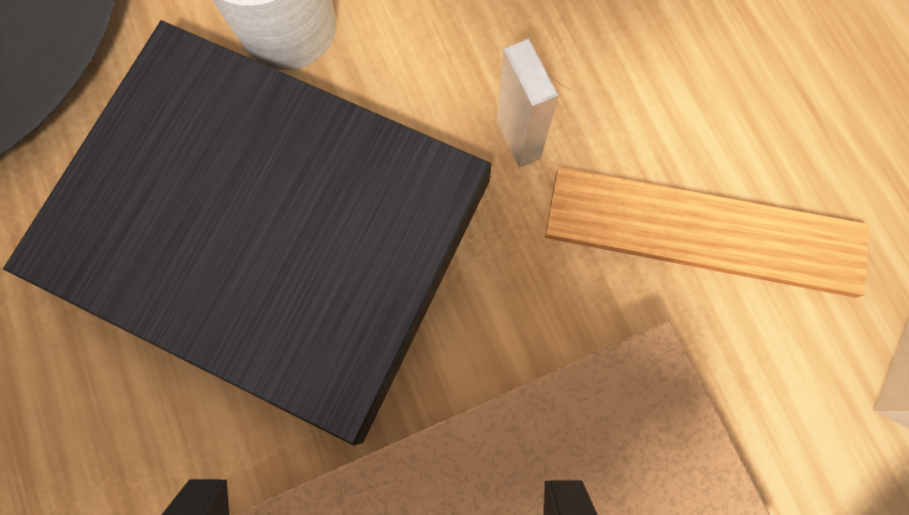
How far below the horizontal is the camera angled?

77 deg

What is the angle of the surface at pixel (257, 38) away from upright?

1 deg

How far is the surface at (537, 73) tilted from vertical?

90 deg

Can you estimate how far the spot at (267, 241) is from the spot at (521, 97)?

4.3 in

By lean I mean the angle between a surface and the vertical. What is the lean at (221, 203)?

90 deg

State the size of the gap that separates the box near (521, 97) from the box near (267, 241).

0.5 in

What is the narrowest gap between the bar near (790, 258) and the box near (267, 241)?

1.1 in

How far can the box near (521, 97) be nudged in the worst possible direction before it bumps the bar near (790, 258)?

0.3 in

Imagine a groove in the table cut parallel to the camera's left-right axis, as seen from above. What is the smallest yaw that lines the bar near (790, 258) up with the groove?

12 deg

